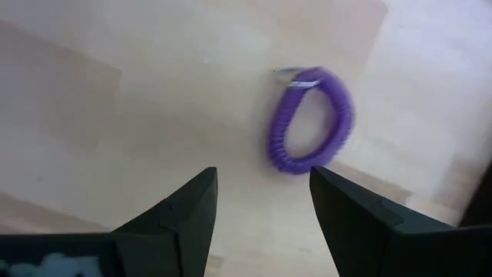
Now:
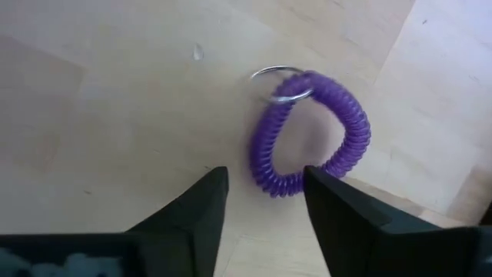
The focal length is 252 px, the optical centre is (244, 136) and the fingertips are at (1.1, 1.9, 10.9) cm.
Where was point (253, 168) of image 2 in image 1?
[269, 151]
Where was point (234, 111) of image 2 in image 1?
[243, 103]
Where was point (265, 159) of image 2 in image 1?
[280, 144]
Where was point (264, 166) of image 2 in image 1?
[278, 150]
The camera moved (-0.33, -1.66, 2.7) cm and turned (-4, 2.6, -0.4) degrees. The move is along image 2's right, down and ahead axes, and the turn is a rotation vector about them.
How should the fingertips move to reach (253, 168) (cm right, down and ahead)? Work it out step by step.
Match in image 1: (269, 151)
Lens distortion: small
Corrected for the turn = (269, 151) rotated by (4, -2.6, 0.4) degrees = (257, 133)
Disparity in y = 133 - 168 = -35 px
Pixels from centre = 133 - 136 = -3 px
Depth = (focal length * move down - pixels from centre * move ahead) / disparity = (252 * (-1.66) - (-3) * 2.7) / (-35) = (-418.32 - (-8.1)) / (-35) = -410.22 / (-35) = 11.7 cm
Right of the camera = (x - centre x) * depth / focal length = (253 - 244) * 11.7 / 252 = 0.4 cm
Down from the camera = (y - centre y) * depth / focal length = (168 - 136) * 11.7 / 252 = 1.5 cm
From the fingertips = (right, down, depth) - fingertips = (0.4, 1.5, 11.7) - (1.1, 1.9, 10.9) = (-0.7, -0.4, 0.8) cm
Would closing now pinch that exact spot? maybe
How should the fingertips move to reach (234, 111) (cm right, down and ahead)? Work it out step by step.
Match in image 1: (243, 103)
Lens distortion: small
Corrected for the turn = (243, 103) rotated by (4, -2.6, 0.4) degrees = (232, 85)
Disparity in y = 85 - 111 = -26 px
Pixels from centre = 85 - 136 = -51 px
Depth = (focal length * move down - pixels from centre * move ahead) / disparity = (252 * (-1.66) - (-51) * 2.7) / (-26) = (-418.32 - (-137.7)) / (-26) = -280.62 / (-26) = 10.8 cm
Right of the camera = (x - centre x) * depth / focal length = (234 - 244) * 10.8 / 252 = -0.4 cm
Down from the camera = (y - centre y) * depth / focal length = (111 - 136) * 10.8 / 252 = -1.1 cm
From the fingertips = (right, down, depth) - fingertips = (-0.4, -1.1, 10.8) - (1.1, 1.9, 10.9) = (-1.5, -3.0, -0.1) cm
Would closing now pinch that exact spot? no
